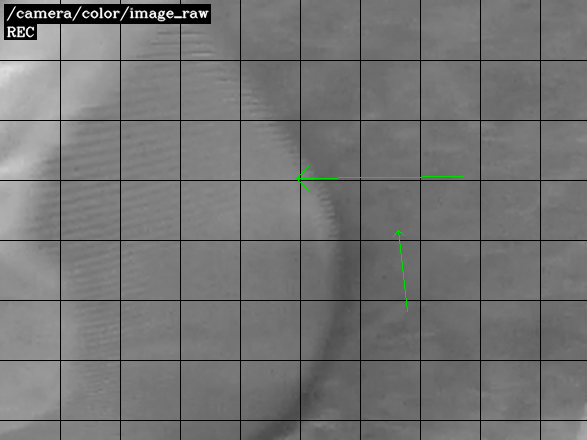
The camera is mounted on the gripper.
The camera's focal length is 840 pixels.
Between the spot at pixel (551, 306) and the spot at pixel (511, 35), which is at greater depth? the spot at pixel (511, 35)
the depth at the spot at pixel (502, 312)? 16.7 in
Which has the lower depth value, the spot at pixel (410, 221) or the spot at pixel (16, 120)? the spot at pixel (16, 120)
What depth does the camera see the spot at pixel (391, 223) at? 18.3 in
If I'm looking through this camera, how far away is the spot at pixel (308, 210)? 16.4 in
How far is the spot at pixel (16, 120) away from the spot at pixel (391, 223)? 11.7 in
